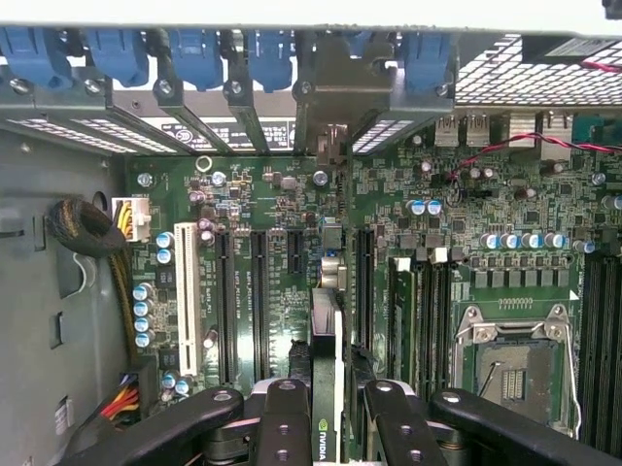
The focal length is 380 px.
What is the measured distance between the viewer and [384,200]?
225 mm

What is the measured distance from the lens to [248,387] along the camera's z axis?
229mm

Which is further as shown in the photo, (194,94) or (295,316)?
(295,316)

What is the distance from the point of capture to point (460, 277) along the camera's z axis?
23.2cm

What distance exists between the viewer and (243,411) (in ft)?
0.320

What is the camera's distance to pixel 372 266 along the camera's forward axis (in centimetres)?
22.5

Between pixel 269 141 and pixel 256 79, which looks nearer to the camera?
pixel 256 79

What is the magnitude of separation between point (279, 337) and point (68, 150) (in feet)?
0.479

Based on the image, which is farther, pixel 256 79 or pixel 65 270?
pixel 65 270

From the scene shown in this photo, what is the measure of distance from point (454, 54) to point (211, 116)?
0.080 meters

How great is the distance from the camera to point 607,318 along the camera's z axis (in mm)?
238

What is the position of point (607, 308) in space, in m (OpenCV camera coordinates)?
(0.187, 0.044, 0.237)

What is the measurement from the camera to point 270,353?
9.01 inches

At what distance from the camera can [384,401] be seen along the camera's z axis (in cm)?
9.8

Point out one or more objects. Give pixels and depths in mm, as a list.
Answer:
- blue clips (195, 53): 96 mm
- gpu (328, 389): 131 mm

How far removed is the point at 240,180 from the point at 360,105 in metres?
0.120

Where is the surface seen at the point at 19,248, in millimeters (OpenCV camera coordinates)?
(-109, 4, 142)

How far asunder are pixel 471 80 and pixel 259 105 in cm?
8.8
